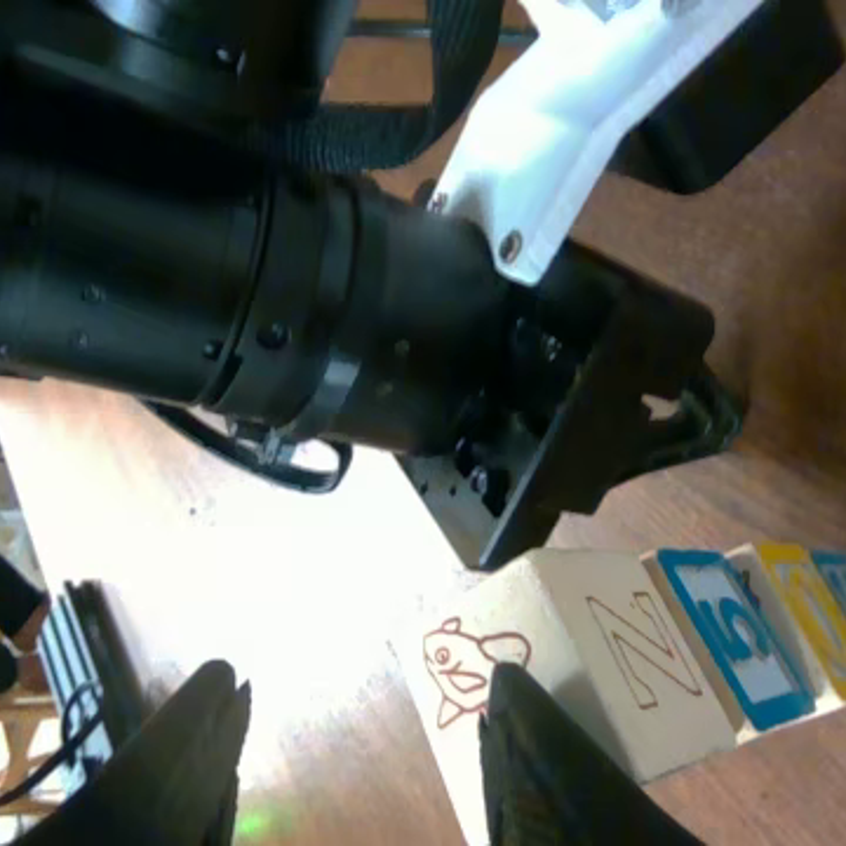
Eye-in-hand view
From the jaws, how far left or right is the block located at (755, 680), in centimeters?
6.0 cm right
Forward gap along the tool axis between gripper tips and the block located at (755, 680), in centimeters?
1.7 cm
